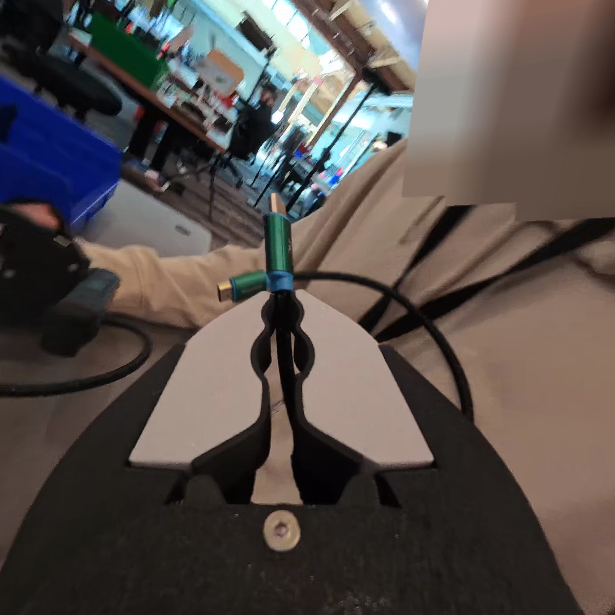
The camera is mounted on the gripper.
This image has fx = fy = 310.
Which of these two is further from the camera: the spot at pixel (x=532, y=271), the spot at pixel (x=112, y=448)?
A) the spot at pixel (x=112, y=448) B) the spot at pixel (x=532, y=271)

B

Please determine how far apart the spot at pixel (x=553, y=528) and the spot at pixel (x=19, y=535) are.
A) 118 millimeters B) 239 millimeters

B

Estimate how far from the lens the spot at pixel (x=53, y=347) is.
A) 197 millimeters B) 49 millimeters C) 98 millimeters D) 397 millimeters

A

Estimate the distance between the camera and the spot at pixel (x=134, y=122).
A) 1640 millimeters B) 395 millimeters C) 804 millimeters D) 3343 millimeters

D

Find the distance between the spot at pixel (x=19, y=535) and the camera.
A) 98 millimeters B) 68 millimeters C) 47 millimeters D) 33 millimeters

C

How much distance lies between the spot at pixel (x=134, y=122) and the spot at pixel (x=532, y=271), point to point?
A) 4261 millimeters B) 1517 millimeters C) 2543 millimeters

A

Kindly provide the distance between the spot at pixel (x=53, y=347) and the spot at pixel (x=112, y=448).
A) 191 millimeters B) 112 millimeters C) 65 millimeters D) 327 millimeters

A

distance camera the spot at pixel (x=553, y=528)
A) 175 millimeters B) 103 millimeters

A

